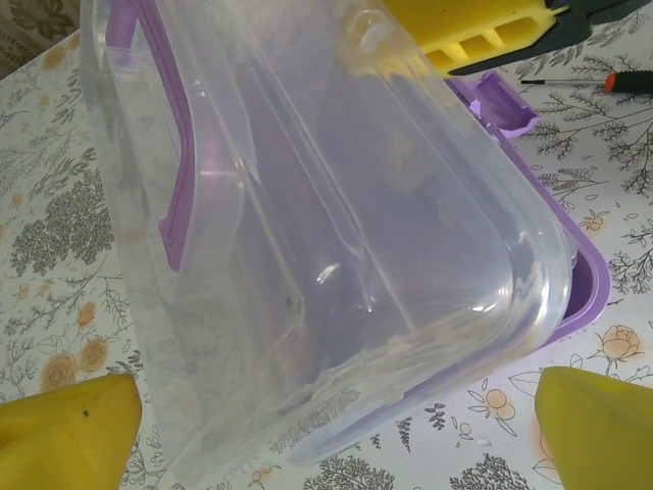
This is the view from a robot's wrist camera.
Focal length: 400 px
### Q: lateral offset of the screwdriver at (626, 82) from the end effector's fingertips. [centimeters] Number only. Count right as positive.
+18.3

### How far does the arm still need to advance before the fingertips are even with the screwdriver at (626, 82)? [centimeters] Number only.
19.7

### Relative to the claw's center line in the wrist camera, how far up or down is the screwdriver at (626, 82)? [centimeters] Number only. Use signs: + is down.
-5.6

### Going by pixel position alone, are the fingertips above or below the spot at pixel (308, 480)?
above

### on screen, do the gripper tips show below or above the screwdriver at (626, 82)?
below

